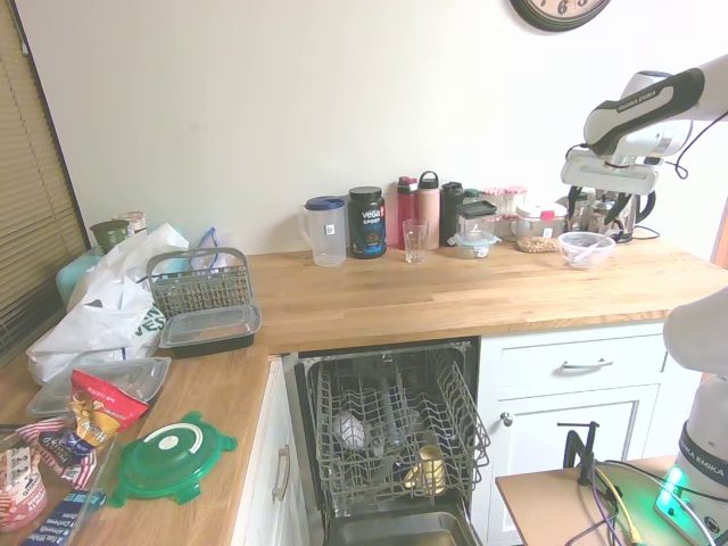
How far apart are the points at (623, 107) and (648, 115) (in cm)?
6.1
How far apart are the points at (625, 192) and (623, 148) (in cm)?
23.1
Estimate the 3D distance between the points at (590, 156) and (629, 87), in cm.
15.1
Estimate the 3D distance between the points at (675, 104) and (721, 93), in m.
0.057
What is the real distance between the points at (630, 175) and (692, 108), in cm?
34.3
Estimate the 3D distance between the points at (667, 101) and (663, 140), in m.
0.147
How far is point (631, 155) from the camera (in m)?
0.848
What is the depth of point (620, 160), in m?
0.945
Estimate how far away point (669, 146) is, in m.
0.822
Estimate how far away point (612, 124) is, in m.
0.799
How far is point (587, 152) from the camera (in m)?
0.988
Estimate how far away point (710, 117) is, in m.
0.666
